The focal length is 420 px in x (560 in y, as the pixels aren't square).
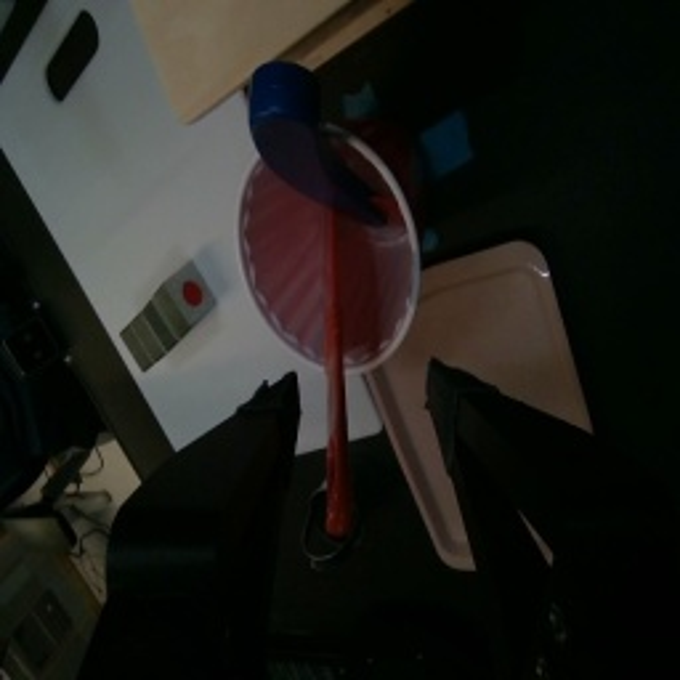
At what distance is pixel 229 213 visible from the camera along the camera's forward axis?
347 mm

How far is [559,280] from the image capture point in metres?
0.276

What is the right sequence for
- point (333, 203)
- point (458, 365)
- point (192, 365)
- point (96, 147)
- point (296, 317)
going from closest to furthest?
1. point (333, 203)
2. point (296, 317)
3. point (458, 365)
4. point (96, 147)
5. point (192, 365)

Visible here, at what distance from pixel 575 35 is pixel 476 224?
94mm

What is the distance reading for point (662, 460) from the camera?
29.7 cm

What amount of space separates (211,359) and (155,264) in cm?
8.7

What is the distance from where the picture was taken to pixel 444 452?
0.431ft

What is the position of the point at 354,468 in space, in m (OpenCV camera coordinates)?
(0.012, 0.094, 0.408)

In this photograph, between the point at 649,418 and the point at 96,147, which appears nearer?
the point at 649,418

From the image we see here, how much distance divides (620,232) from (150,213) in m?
0.371

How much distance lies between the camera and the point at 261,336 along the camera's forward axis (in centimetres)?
38.6

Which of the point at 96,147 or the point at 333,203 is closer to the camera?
the point at 333,203

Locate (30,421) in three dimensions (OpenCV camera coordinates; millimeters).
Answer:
(-403, 77, 531)

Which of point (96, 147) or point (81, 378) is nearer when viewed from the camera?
point (96, 147)

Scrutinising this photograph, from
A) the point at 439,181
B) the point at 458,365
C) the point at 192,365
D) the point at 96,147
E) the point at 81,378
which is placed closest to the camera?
the point at 439,181

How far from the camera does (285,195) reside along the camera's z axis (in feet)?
0.782

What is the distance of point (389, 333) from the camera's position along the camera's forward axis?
0.694ft

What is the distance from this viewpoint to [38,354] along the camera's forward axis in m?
0.488

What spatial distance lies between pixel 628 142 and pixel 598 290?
0.070 metres

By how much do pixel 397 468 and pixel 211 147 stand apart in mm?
264

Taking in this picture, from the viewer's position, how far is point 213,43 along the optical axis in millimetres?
183

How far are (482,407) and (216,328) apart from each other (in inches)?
13.26

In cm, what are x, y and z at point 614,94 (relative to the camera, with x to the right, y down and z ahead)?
(15.2, -10.3, 22.9)
